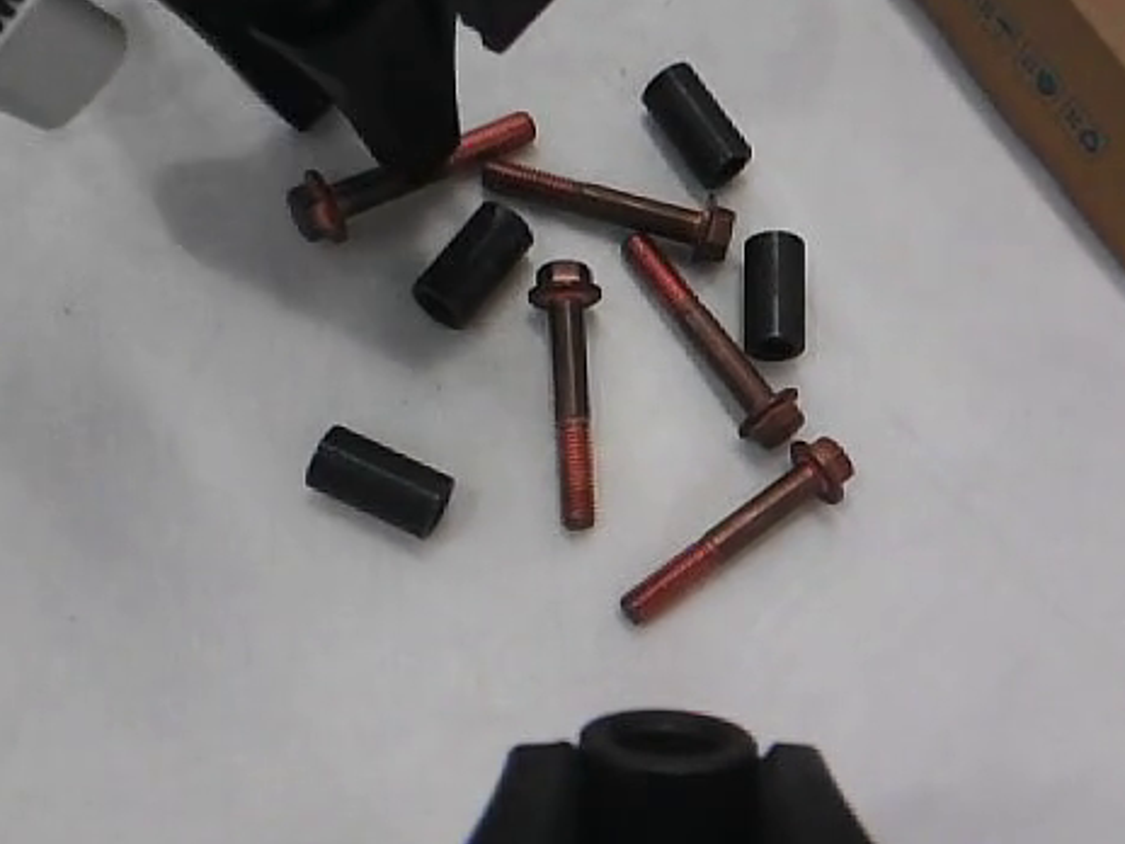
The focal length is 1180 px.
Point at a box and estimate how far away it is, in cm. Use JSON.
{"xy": [1109, 86], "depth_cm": 33.7}
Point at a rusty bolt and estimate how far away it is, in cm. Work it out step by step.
Location: (704, 231)
Edge pixels: (485, 186), (730, 235)
Apparent span = √((730 - 485)² + (235 - 186)²) = 250 px
True span ≈ 7.3 cm
Depth = focal length · true span / apparent span = 1180 · 7.3 / 250 = 34.5 cm
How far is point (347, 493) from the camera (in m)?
0.303
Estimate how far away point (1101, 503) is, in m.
0.349
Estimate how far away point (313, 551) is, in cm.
31.0
